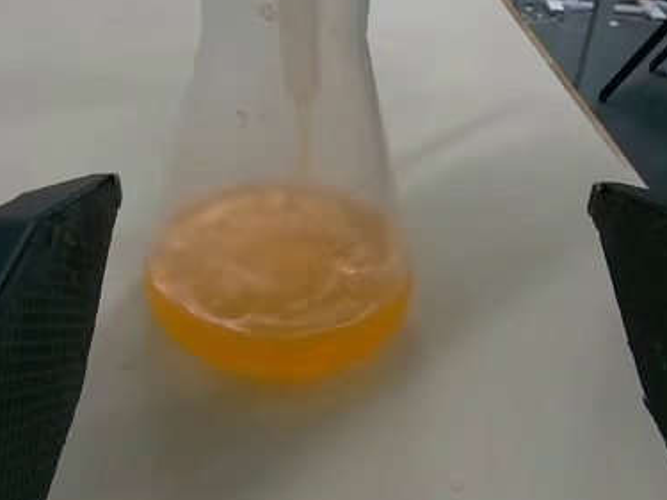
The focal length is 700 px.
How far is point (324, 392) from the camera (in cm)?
20.1
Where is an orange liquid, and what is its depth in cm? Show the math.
Pixel: (301, 299)
Edges: (146, 282), (411, 282)
Apparent size = 411 - 146 = 265 px
Physical size ≈ 8.3 cm
Depth = focal length × physical size / apparent size = 700 × 8.3 / 265 = 21.9 cm
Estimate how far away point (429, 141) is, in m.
0.34
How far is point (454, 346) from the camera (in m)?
0.22
